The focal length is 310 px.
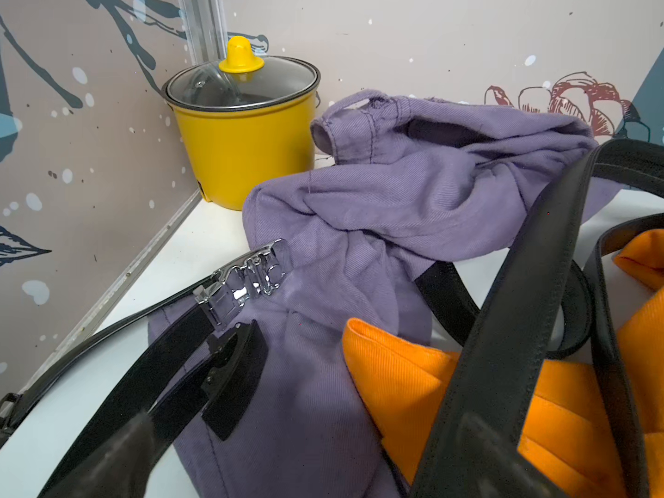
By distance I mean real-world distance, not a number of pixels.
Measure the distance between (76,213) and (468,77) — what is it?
489 mm

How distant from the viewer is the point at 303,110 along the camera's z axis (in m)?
0.320

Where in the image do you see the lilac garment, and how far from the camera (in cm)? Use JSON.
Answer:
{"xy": [389, 195], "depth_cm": 25.6}

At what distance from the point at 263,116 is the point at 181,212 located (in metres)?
0.227

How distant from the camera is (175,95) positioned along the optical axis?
0.304 meters

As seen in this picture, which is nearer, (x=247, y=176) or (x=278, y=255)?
(x=278, y=255)

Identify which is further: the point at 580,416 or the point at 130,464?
the point at 580,416

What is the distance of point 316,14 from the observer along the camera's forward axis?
1.348 ft

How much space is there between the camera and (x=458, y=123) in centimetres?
26.9

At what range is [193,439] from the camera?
195mm

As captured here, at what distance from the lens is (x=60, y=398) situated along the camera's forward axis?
21.0cm

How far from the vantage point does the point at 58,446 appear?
0.189 metres

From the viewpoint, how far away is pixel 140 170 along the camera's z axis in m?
0.362

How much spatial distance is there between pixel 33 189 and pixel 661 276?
0.570 metres

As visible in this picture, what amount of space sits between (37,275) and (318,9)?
1.402 feet

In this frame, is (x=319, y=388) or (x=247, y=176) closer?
(x=319, y=388)

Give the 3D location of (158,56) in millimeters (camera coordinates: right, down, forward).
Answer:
(-214, -221, 366)

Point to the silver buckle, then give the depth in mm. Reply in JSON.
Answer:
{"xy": [245, 277], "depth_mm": 247}

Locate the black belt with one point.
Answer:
(524,292)

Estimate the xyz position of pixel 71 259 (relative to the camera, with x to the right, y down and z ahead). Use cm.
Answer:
(-26.1, 1.0, 28.9)
